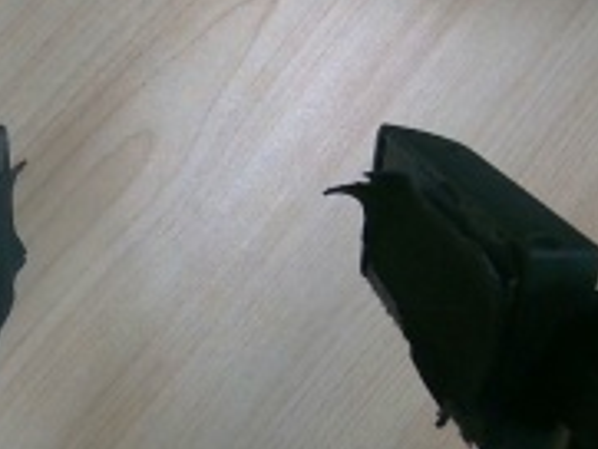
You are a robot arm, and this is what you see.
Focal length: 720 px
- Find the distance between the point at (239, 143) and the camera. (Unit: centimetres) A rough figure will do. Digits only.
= 18
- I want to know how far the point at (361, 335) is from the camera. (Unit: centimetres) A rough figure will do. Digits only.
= 20
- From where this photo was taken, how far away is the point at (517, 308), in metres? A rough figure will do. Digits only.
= 0.08
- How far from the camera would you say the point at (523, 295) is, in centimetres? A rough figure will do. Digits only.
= 8
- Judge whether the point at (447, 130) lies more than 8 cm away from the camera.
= Yes
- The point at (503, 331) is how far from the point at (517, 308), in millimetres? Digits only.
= 3
